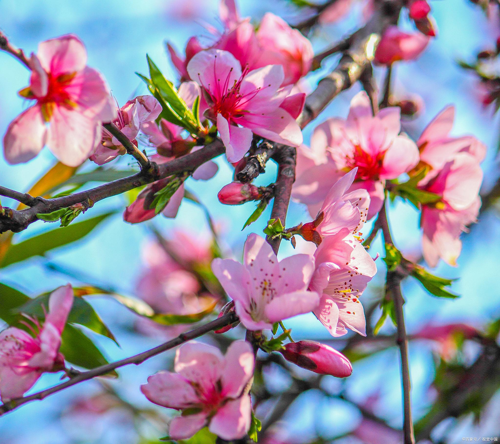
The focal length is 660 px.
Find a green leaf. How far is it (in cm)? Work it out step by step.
Pixel: (161, 317)
Edges: (103, 293), (209, 314)
Size in pixels = √((209 − 103)² + (314 − 293)²) = 108 px
True size ≈ 3.7 cm
Distance from the camera = focal length × true size ÷ size in pixels = 660 × 3.7 ÷ 108 = 22.6 cm
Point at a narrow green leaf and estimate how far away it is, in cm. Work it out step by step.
Pixel: (256, 213)
Edges: (242, 230), (267, 200)
Size in pixels = √((267 − 242)² + (230 − 200)²) = 39 px
True size ≈ 1.0 cm
Distance from the camera = focal length × true size ÷ size in pixels = 660 × 1.0 ÷ 39 = 16.9 cm
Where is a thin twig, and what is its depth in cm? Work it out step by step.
Pixel: (128, 145)
Edges: (107, 123), (149, 167)
Size in pixels = √((149 − 107)² + (167 − 123)²) = 61 px
True size ≈ 1.4 cm
Distance from the camera = focal length × true size ÷ size in pixels = 660 × 1.4 ÷ 61 = 15.1 cm
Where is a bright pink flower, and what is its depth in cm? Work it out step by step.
Pixel: (60, 105)
Edges: (29, 159), (80, 41)
Size in pixels = √((80 − 29)² + (159 − 41)²) = 129 px
True size ≈ 2.9 cm
Distance from the camera = focal length × true size ÷ size in pixels = 660 × 2.9 ÷ 129 = 14.8 cm
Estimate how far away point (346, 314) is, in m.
0.173
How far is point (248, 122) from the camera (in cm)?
18.5
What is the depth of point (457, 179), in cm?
21.2
